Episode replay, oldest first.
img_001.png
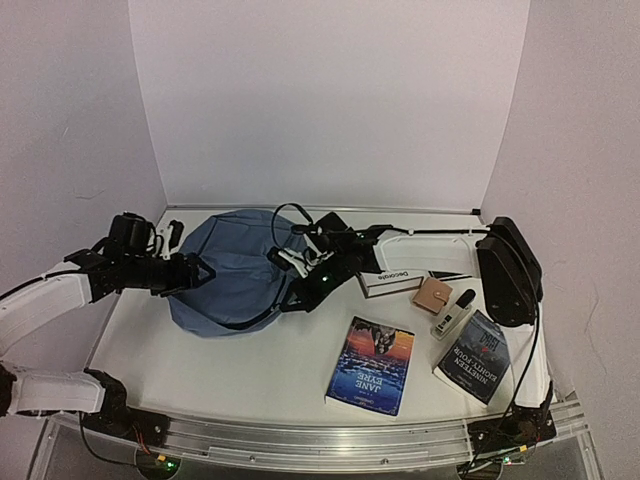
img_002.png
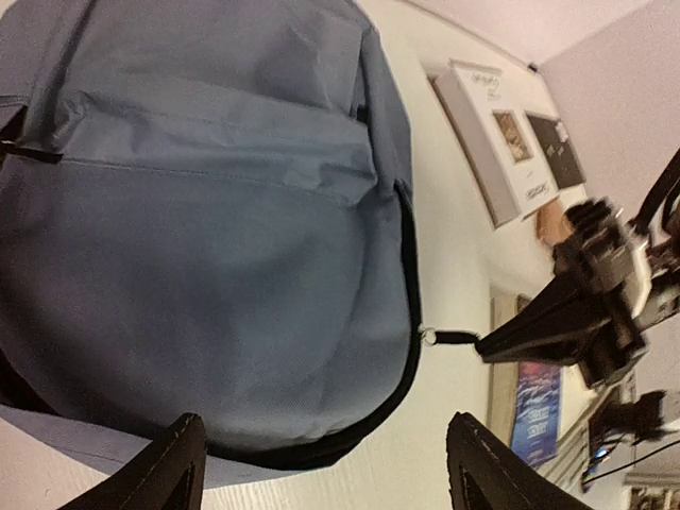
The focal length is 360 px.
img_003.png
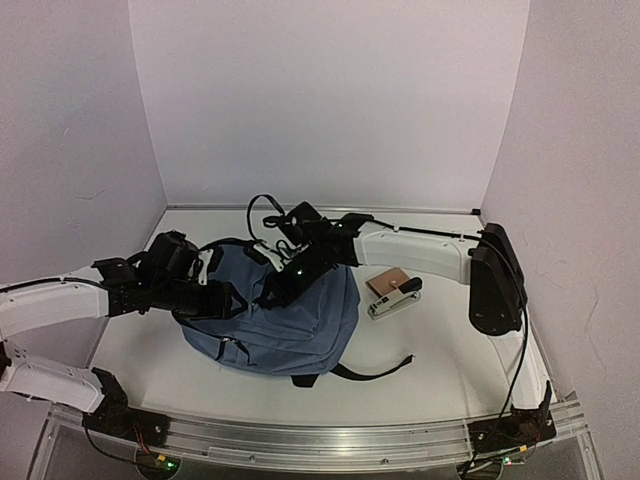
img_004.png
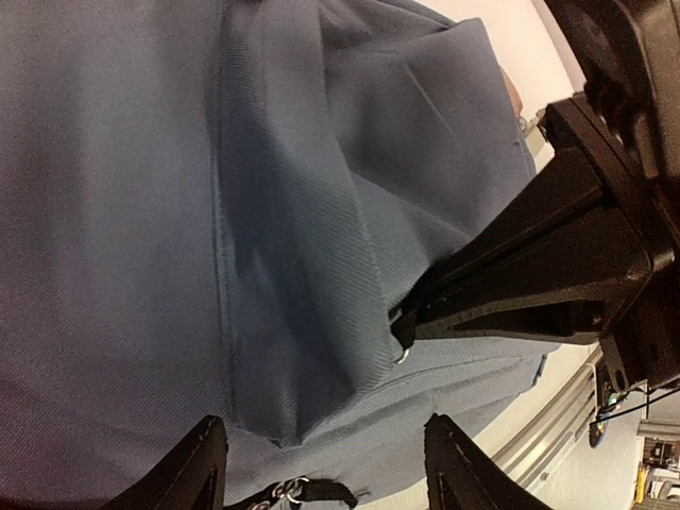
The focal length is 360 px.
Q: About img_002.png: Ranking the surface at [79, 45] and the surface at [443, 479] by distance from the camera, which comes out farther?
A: surface at [443, 479]
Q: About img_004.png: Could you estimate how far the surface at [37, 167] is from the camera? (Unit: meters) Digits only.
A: 0.116
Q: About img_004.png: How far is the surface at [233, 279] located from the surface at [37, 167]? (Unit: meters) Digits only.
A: 0.102
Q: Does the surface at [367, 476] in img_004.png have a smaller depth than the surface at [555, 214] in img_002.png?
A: yes
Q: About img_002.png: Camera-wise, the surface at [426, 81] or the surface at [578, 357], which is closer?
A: surface at [578, 357]
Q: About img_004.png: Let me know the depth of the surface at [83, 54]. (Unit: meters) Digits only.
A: 0.126
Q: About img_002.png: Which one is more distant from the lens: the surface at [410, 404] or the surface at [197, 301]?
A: surface at [410, 404]
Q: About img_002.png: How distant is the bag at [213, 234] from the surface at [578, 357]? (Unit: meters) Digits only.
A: 0.259
